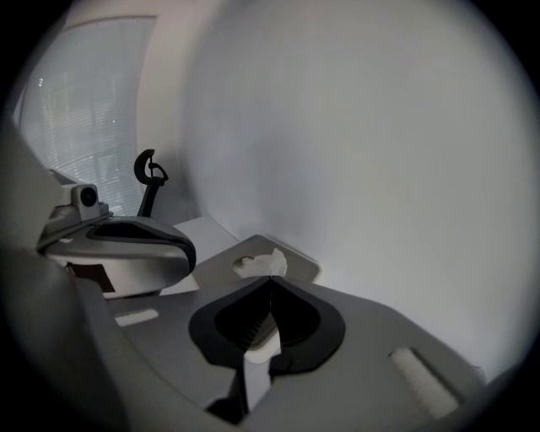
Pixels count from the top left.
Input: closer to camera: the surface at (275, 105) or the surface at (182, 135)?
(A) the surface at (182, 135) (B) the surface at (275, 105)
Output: (B) the surface at (275, 105)
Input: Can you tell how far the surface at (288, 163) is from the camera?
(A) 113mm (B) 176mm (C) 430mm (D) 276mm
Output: (B) 176mm
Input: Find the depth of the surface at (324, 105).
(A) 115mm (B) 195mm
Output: (A) 115mm
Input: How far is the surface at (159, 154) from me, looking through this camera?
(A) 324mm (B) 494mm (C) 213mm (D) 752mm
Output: (D) 752mm
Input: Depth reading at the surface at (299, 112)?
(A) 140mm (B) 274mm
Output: (A) 140mm
